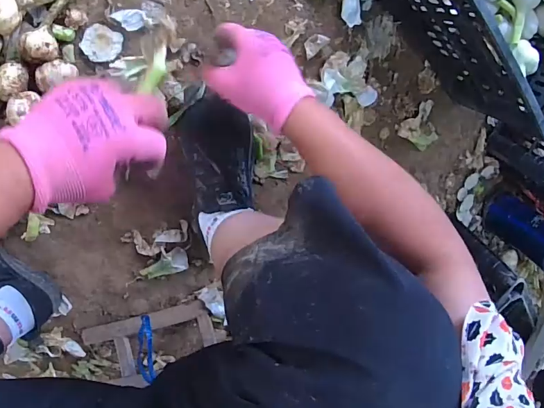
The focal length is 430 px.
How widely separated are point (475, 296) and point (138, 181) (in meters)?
0.457

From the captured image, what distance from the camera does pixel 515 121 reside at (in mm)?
549

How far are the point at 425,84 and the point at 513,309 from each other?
15.93 inches

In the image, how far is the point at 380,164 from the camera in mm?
403

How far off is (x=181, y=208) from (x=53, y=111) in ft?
1.168

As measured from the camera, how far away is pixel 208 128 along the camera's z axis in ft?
1.684

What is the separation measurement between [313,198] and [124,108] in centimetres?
15.4

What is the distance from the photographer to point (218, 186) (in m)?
0.522

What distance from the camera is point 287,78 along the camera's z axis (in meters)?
0.401

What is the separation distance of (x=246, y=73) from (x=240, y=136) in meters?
0.154

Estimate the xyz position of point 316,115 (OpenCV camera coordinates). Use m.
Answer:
(0.044, -0.081, 0.399)

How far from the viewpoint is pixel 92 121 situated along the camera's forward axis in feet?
0.881

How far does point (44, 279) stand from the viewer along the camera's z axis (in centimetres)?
59.9

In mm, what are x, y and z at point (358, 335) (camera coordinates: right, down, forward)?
(48, 67, 212)

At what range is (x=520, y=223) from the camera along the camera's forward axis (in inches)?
32.70

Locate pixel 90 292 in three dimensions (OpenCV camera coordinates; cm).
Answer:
(-28.6, 15.1, 64.2)

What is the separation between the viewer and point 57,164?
26.1cm
